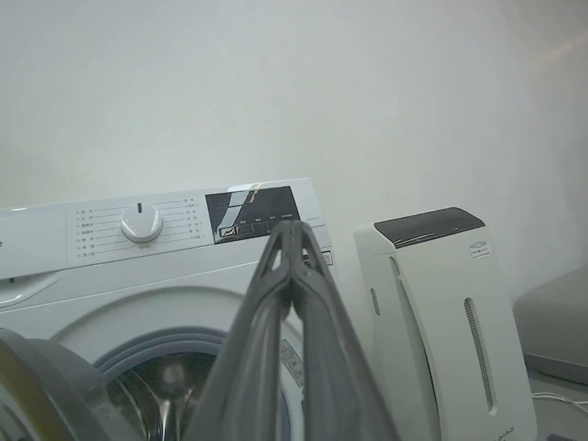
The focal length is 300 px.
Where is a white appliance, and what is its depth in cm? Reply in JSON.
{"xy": [448, 363], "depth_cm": 75.8}
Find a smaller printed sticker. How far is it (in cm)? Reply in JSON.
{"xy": [478, 248], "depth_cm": 87.4}
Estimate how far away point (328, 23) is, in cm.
121.9
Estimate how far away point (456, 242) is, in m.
0.849
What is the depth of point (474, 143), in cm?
134.4
